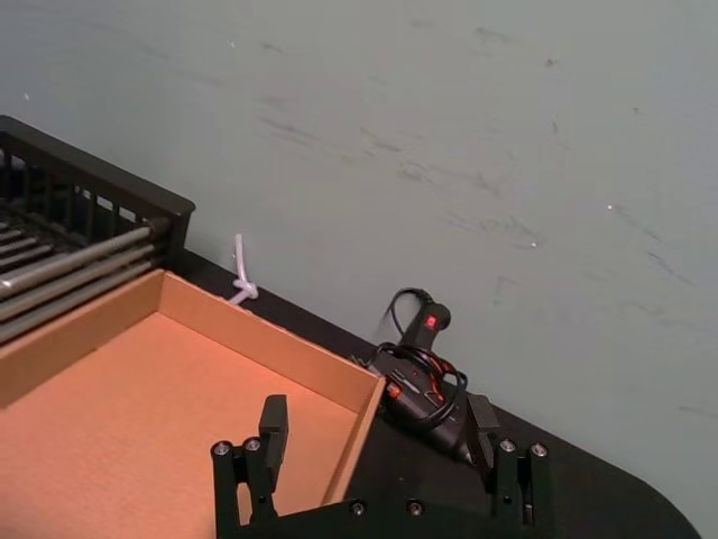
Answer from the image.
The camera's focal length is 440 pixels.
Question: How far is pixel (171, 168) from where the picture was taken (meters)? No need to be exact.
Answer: roughly 0.45 m

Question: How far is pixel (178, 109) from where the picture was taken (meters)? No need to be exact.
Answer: roughly 0.43 m

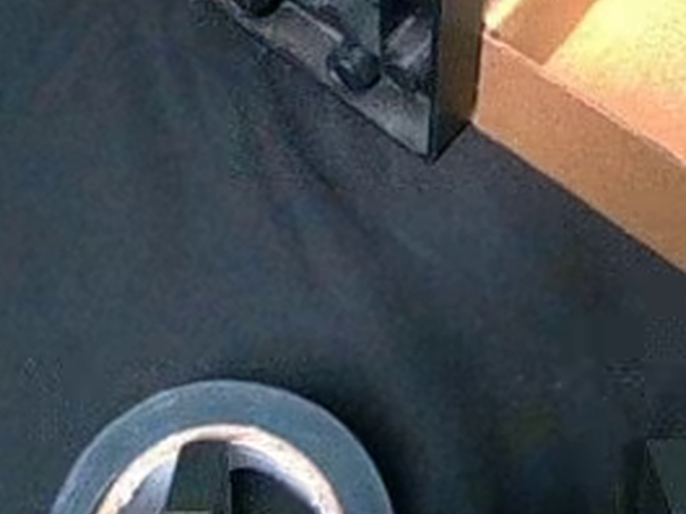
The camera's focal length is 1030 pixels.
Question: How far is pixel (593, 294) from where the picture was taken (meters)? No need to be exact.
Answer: roughly 0.21 m

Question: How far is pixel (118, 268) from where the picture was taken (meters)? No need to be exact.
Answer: roughly 0.22 m

